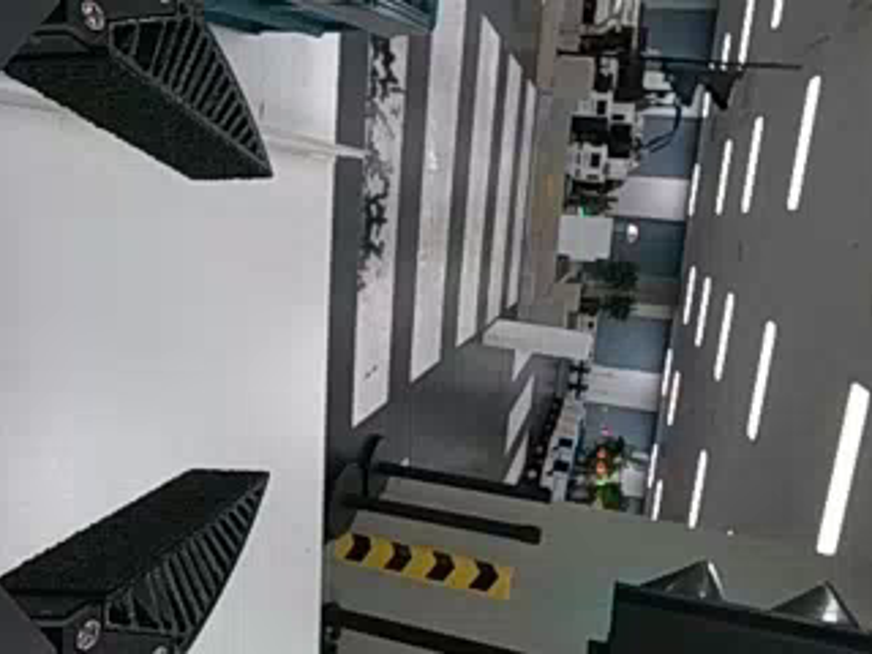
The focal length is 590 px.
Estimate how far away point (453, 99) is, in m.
3.437
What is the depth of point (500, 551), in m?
2.653
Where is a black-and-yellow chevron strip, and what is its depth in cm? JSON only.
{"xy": [423, 565], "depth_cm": 248.3}
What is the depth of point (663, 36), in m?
13.060
